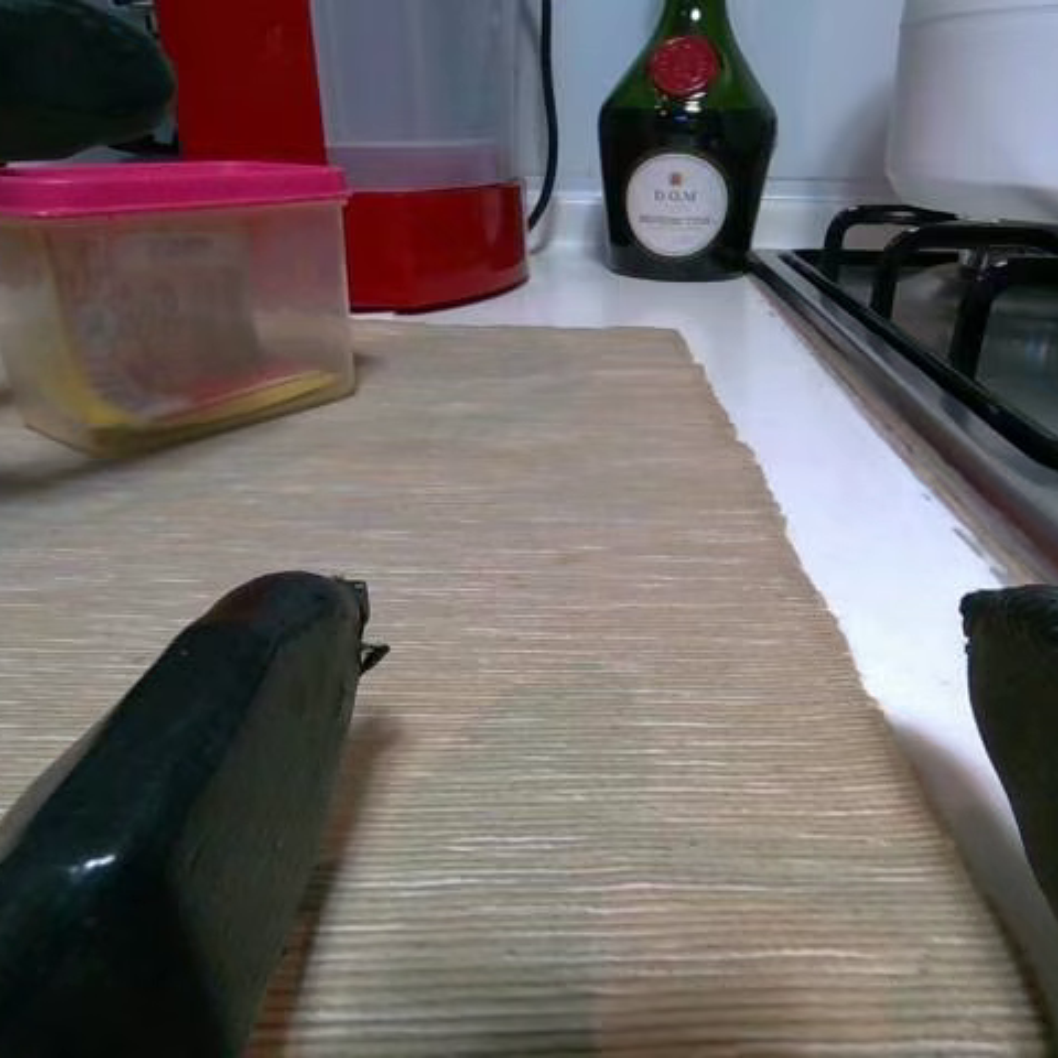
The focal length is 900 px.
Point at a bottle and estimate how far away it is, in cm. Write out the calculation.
Location: (686, 126)
Endpoints: (600, 139), (774, 139)
Apparent size = 774 - 600 = 174 px
True size: about 9.5 cm
Depth = focal length * true size / apparent size = 900 * 9.5 / 174 = 49.1 cm
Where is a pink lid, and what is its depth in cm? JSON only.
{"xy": [133, 186], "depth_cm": 21.8}
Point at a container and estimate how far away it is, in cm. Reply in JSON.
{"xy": [168, 298], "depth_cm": 23.5}
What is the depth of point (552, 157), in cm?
55.7
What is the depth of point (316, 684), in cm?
8.7
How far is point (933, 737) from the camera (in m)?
0.13
